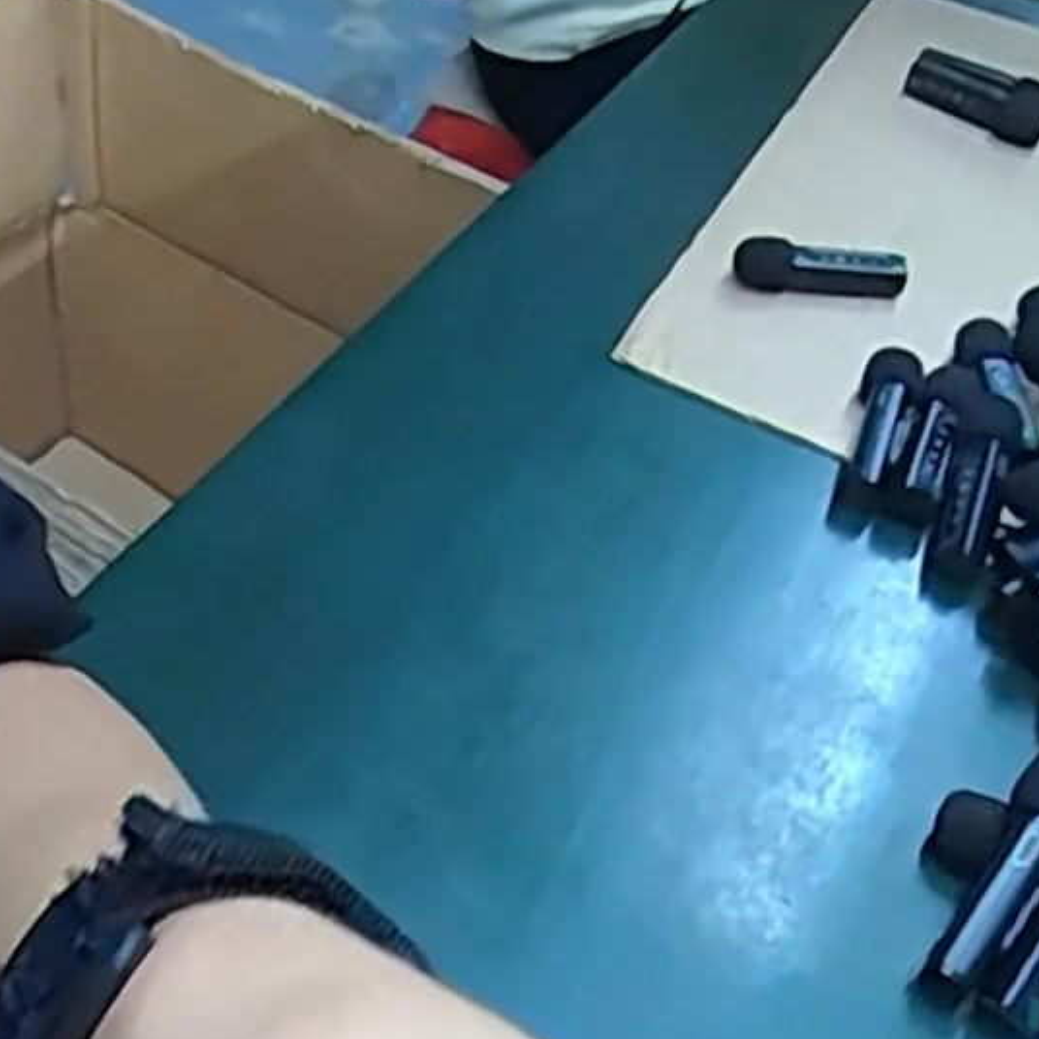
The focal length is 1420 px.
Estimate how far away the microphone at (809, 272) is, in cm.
53.9
